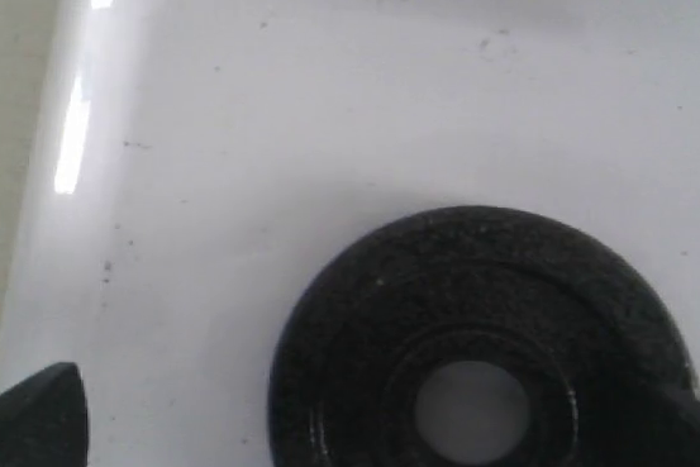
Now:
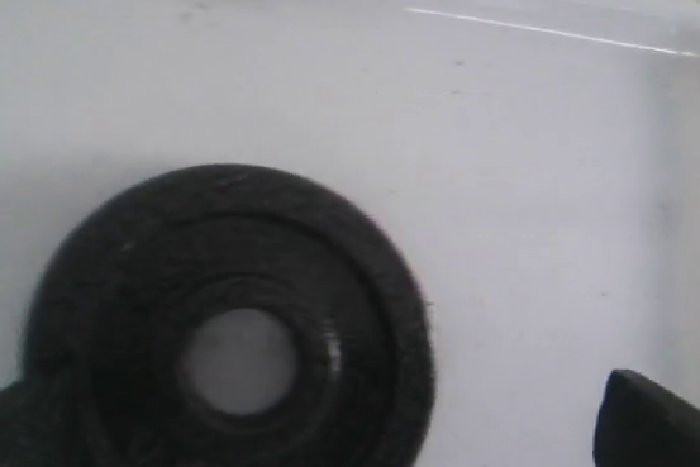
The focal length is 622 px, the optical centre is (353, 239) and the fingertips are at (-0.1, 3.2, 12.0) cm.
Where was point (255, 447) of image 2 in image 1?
out of view
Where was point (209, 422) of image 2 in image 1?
out of view
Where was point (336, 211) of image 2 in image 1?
[605, 274]
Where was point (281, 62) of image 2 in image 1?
[576, 98]
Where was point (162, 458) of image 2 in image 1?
out of view
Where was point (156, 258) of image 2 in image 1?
[404, 297]
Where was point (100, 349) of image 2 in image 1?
[339, 374]
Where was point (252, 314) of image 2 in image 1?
[492, 369]
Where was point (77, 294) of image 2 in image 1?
[327, 319]
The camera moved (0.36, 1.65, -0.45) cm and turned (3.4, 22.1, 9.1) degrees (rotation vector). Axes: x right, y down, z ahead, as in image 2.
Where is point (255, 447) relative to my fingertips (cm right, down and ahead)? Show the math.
Same point in image 1: out of view, so can't triangulate
Depth by eye ≈ 13.7 cm
Right of the camera = (x - centre x) × depth / focal length = (255 - 353) × 13.7 / 622 = -2.2 cm
Down from the camera = (y - centre y) × depth / focal length = (447 - 239) × 13.7 / 622 = 4.6 cm
From the fingertips = (right, down, depth) - fingertips = (-2.2, 4.6, 13.7) - (-0.1, 3.2, 12.0) = (-2.1, 1.4, 1.7) cm
Is that point where the fingertips would close? no
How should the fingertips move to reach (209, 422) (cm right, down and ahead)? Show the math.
Same point in image 1: out of view, so can't triangulate
Depth by eye ≈ 13.7 cm
Right of the camera = (x - centre x) × depth / focal length = (209 - 353) × 13.7 / 622 = -3.2 cm
Down from the camera = (y - centre y) × depth / focal length = (422 - 239) × 13.7 / 622 = 4.0 cm
From the fingertips = (right, down, depth) - fingertips = (-3.2, 4.0, 13.7) - (-0.1, 3.2, 12.0) = (-3.1, 0.8, 1.7) cm
Is that point where the fingertips would close? maybe
